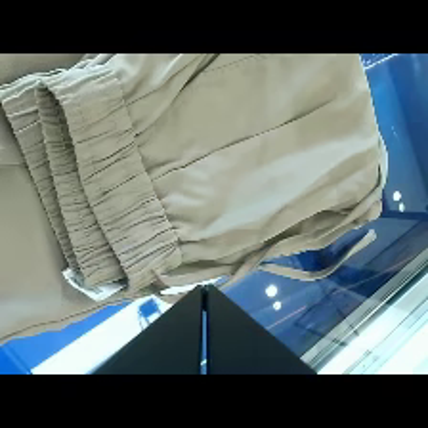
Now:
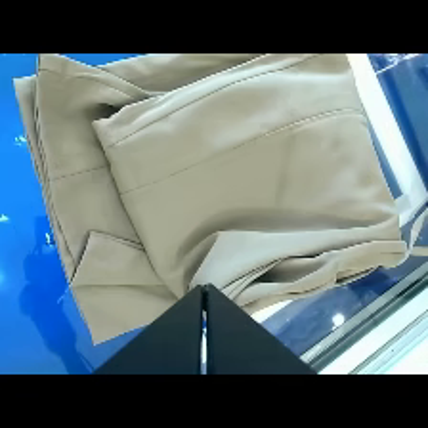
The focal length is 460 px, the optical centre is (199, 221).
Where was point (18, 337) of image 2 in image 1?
out of view
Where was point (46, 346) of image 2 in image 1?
out of view
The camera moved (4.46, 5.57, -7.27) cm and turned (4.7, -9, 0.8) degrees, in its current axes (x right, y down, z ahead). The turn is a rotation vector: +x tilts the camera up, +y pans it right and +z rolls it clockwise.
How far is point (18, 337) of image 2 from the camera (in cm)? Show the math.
Same point in image 1: out of view, so can't triangulate
Estimated depth ≈ 43.4 cm
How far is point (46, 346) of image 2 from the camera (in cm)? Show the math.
Same point in image 1: out of view, so can't triangulate
Estimated depth ≈ 44.0 cm
